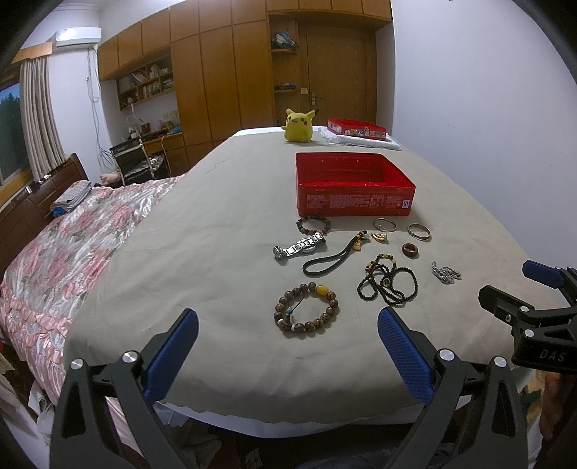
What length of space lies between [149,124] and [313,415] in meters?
3.70

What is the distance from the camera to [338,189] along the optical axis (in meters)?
0.40

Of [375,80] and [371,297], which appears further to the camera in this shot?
[375,80]

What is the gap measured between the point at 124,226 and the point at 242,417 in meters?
1.38

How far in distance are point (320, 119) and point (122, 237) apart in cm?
264.6

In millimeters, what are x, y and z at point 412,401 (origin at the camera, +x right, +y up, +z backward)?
(139, -175, -174)

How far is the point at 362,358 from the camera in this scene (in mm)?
213

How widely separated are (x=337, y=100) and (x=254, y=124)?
1206mm

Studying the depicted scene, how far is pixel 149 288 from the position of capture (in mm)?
305

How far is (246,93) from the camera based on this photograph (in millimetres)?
1896

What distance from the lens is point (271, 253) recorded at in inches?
14.02

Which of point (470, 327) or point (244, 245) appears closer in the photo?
point (470, 327)

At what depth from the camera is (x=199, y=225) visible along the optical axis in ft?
1.43

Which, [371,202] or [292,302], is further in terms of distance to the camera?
[371,202]

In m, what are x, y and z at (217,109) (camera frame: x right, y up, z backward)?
(-0.781, 1.481, -2.004)

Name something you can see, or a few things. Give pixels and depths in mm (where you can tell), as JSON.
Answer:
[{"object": "white towel", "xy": [384, 144], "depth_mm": 872}, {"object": "black bead necklace", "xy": [388, 281]}, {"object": "yellow bead", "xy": [322, 290], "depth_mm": 280}, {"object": "silver chain", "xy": [446, 272]}, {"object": "silver watch", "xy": [299, 247], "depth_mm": 355}, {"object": "pink floral quilt", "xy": [72, 252]}]

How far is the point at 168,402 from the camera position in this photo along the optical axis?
0.701ft

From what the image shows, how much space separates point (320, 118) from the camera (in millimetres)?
2579
